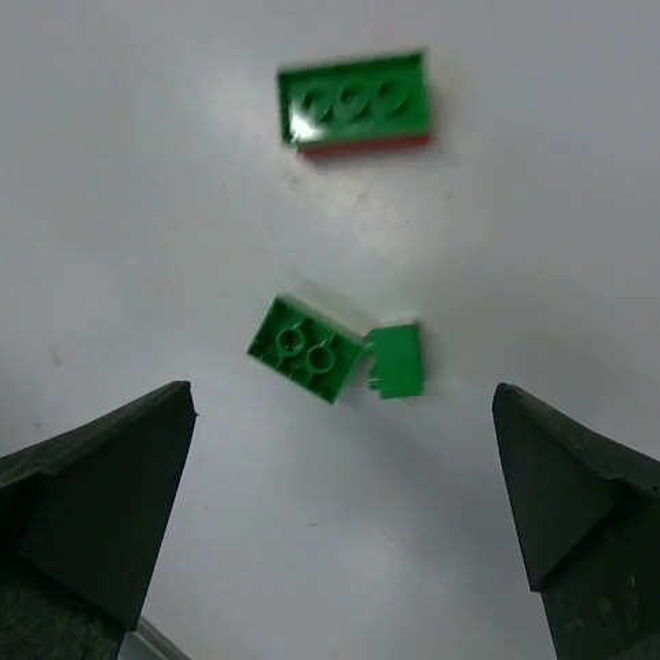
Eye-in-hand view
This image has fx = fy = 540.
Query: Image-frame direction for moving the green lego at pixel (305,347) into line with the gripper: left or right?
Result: right
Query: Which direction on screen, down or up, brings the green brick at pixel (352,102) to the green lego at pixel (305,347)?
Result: down
